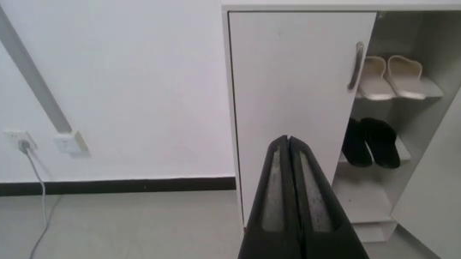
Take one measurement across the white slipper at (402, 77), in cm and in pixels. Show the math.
Actual span ≈ 7.4 cm
Opposite edges: (386, 77), (420, 77)
Span in the image = 420 - 386 = 34 px
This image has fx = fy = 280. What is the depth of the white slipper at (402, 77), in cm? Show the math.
Depth = focal length * actual span / span in the image = 280 * 7.4 / 34 = 60.9 cm
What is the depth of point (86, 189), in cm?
100.2
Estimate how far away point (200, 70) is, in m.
0.743
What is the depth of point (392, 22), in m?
0.692
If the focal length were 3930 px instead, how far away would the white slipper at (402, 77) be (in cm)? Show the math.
Depth = focal length * actual span / span in the image = 3930 * 7.4 / 34 = 855.4 cm
